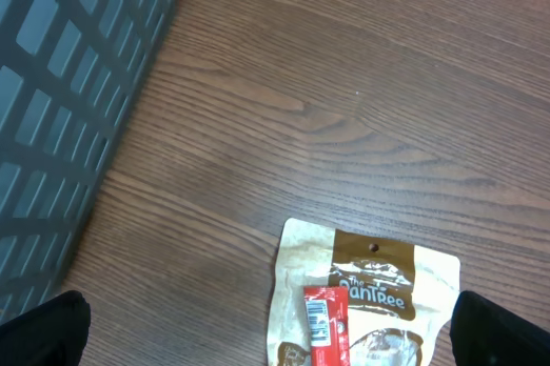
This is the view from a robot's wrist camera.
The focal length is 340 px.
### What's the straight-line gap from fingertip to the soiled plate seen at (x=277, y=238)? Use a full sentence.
I don't see a soiled plate.

### Q: lateral offset of the snack bag seen at (x=370, y=305) from the end effector's fingertips. Use a full sentence.
Centering the tool tip on the snack bag seen at (x=370, y=305) calls for a sideways translation of 8 centimetres to the right.

